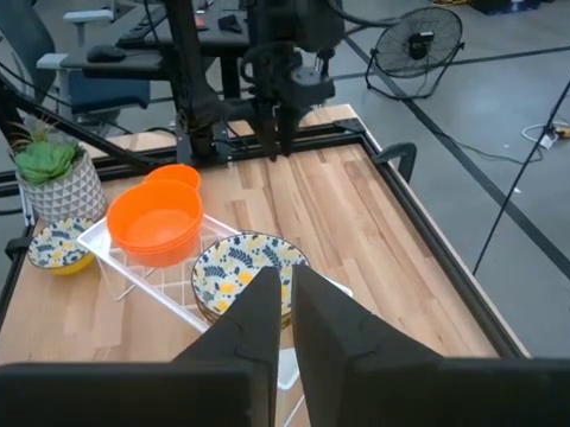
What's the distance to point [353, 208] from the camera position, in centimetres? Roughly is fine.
Its depth is about 77cm.
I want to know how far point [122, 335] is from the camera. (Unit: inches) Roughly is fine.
Approximately 22in.
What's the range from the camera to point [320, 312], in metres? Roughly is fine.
Roughly 0.08m.
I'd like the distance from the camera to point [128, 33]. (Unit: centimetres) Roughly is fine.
100cm.
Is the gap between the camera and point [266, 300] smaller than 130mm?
yes
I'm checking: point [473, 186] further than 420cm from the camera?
no
